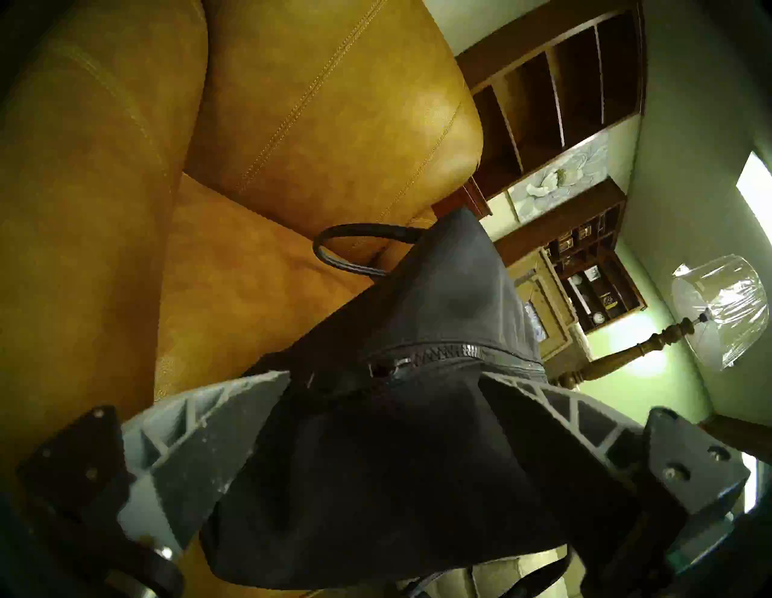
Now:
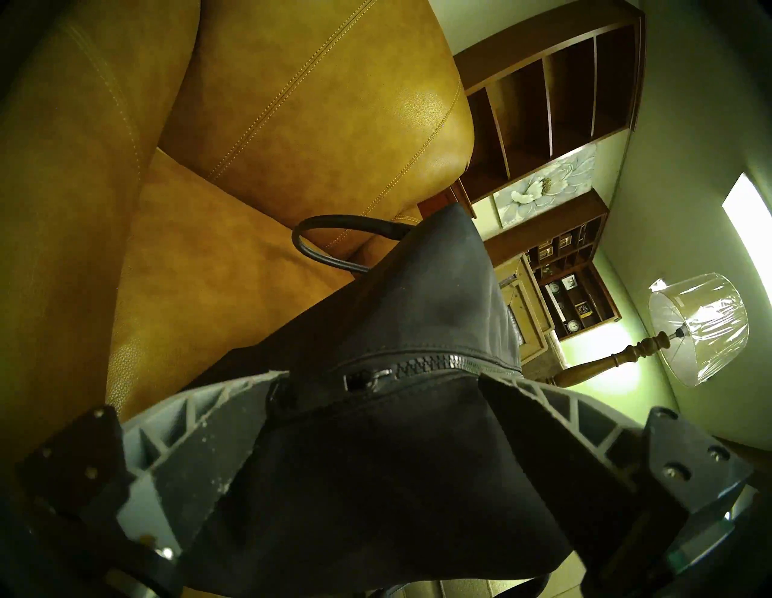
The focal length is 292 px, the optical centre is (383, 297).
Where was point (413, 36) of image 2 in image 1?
[415, 44]
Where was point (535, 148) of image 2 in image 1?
[547, 139]
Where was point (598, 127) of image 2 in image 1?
[608, 115]
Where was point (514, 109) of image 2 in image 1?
[522, 103]
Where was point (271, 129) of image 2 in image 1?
[287, 146]
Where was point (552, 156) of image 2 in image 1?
[564, 146]
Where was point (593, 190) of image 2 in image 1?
[609, 177]
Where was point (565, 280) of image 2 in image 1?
[588, 271]
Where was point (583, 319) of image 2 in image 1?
[609, 310]
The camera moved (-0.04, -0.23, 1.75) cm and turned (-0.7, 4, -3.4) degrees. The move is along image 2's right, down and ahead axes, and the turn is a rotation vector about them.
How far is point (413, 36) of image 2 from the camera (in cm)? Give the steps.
Same point in image 1: (415, 44)
Lens distortion: too large to triangulate
Depth ≈ 44.2 cm
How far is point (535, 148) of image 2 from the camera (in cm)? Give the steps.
Same point in image 1: (547, 139)
Lens distortion: too large to triangulate
Depth ≈ 199.4 cm
